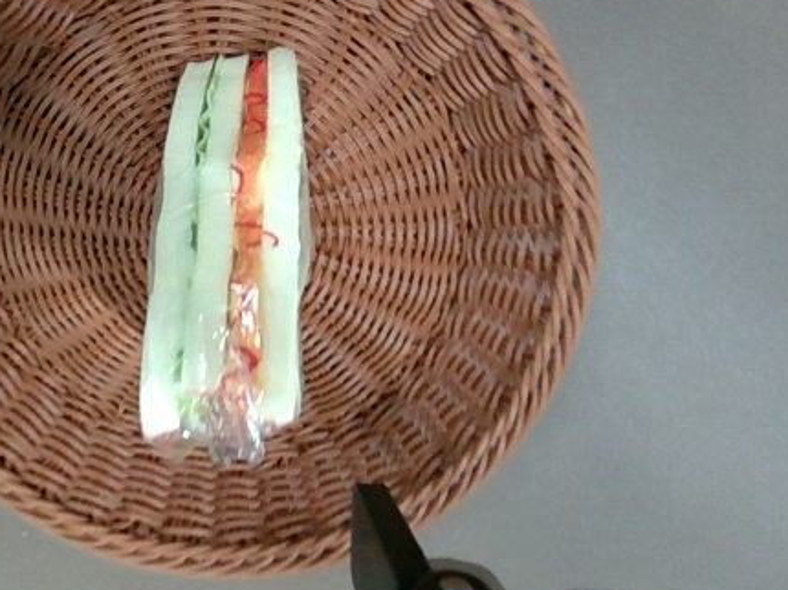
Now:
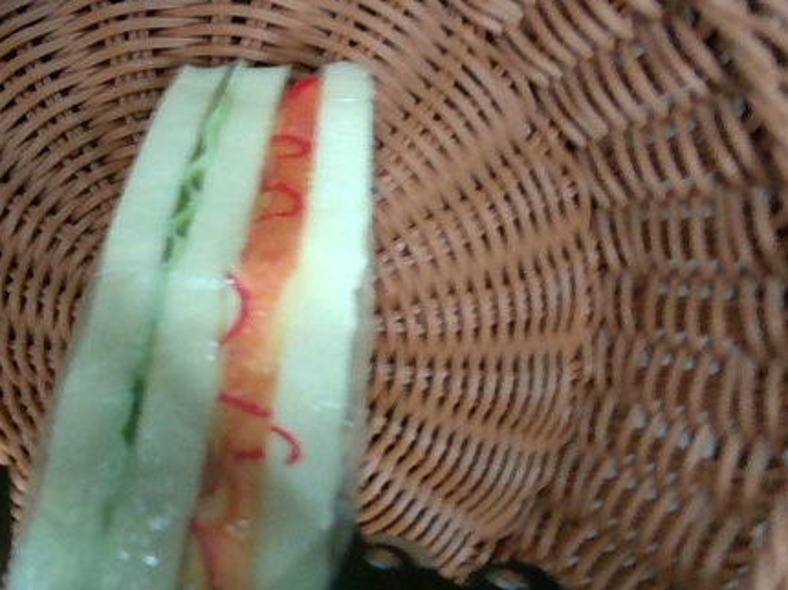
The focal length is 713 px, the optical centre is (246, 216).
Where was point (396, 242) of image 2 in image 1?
[326, 149]
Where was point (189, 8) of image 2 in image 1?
[183, 28]
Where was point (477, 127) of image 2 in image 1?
[365, 73]
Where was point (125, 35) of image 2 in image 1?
[148, 50]
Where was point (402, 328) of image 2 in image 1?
[337, 202]
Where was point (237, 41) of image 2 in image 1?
[213, 43]
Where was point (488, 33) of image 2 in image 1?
[365, 16]
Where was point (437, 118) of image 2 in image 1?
[339, 71]
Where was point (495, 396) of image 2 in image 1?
[405, 238]
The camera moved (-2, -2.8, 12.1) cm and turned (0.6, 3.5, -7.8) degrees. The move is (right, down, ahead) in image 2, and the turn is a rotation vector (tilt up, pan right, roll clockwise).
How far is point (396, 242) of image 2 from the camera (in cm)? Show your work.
Same point in image 1: (326, 149)
Lens distortion: small
Without the rotation = (326, 149) rotated by (-0.6, -3.5, 7.8) degrees = (290, 165)
Disparity in x = 290 − 396 = -106 px
Pixels from centre = 290 − 246 = 44 px
Depth = (focal length × move right − pixels from centre × move ahead) / disparity = (713 × (-2) − 44 × 12.1) / (-106) = (-1426 − 532.4) / (-106) = -1958.4 / (-106) = 18.5 cm
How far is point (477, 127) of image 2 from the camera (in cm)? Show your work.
Same point in image 1: (365, 73)
Lens distortion: small
Without the rotation = (365, 73) rotated by (-0.6, -3.5, 7.8) degrees = (338, 96)
Disparity in x = 338 − 477 = -139 px
Pixels from centre = 338 − 246 = 92 px
Depth = (focal length × move right − pixels from centre × move ahead) / disparity = (713 × (-2) − 92 × 12.1) / (-139) = (-1426 − 1113.2) / (-139) = -2539.2 / (-139) = 18.3 cm
